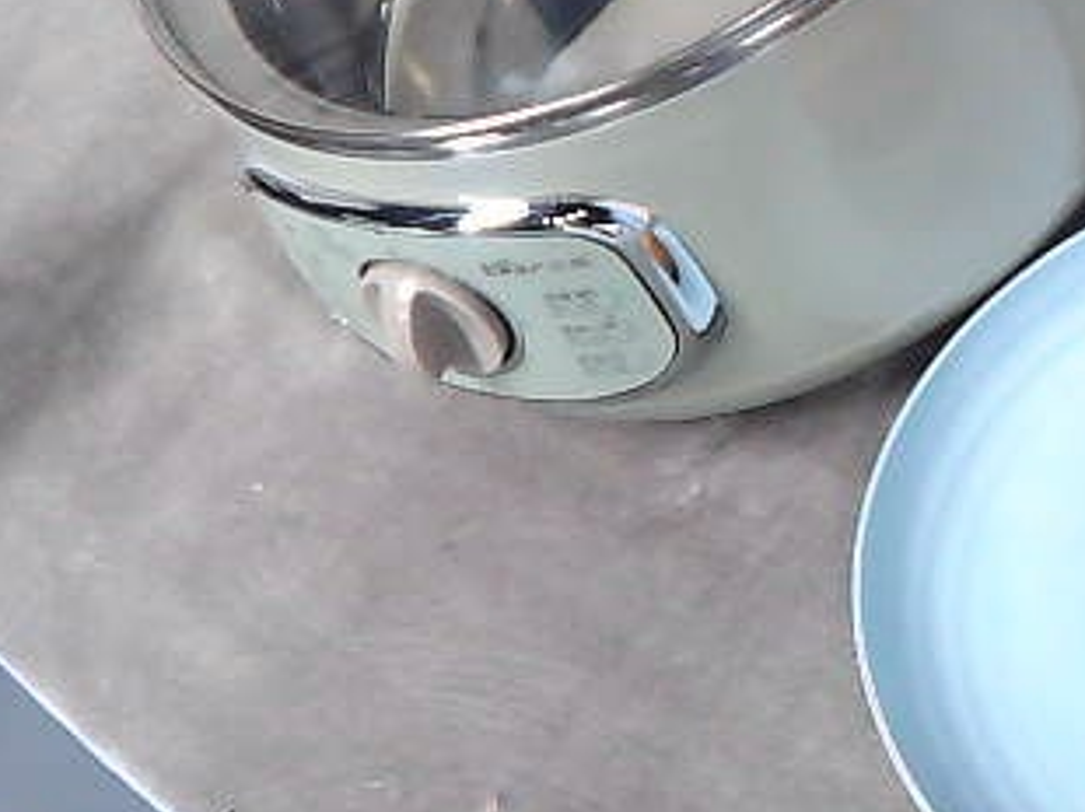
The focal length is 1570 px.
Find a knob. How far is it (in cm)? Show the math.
Pixel: (442, 323)
Endpoints: (364, 289), (505, 359)
Span in pixels = √((505 − 364)² + (359 − 289)²) = 157 px
True span ≈ 3.8 cm
Distance from the camera = focal length × true span ÷ span in pixels = 1570 × 3.8 ÷ 157 = 38.0 cm
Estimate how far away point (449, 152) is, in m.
0.323
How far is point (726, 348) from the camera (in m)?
0.365
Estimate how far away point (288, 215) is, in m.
0.380
